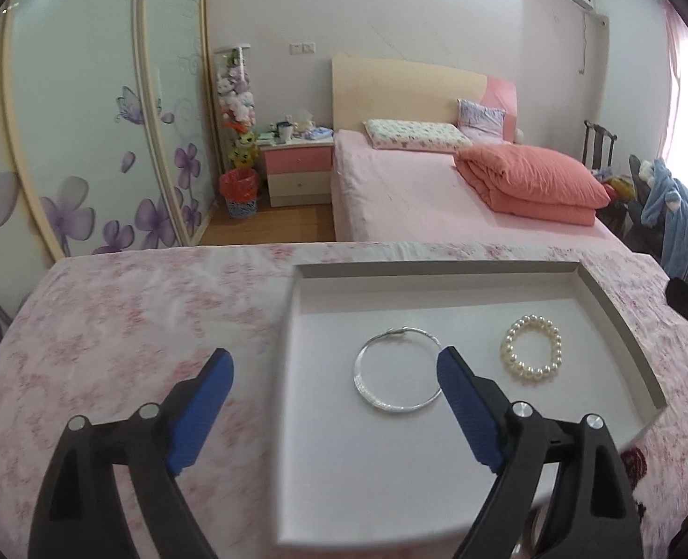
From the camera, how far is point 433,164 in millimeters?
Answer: 1404
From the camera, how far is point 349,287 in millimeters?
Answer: 250
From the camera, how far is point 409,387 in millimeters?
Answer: 190
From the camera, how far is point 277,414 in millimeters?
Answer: 148
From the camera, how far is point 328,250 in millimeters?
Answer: 315
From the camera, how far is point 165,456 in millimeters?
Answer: 53
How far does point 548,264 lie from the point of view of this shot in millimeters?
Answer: 257
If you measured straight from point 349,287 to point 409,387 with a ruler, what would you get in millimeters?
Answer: 101
